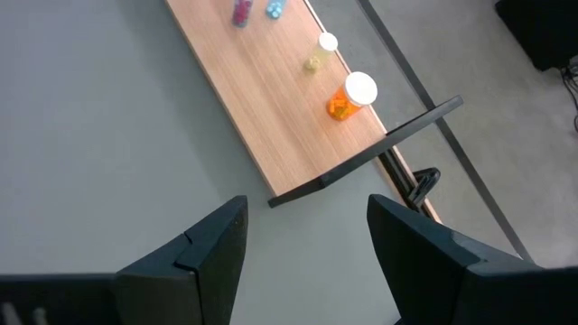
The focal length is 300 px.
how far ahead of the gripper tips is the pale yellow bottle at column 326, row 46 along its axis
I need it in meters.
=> Approx. 0.306 m
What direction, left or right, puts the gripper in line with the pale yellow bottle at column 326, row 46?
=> Right
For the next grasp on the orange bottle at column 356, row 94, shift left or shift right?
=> Right
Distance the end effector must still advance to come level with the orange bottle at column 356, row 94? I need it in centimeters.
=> Approx. 27.2 cm
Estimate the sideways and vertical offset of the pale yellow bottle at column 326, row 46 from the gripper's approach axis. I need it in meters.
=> 0.041 m to the right / 0.061 m up
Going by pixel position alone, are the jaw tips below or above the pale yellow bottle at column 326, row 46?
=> Below
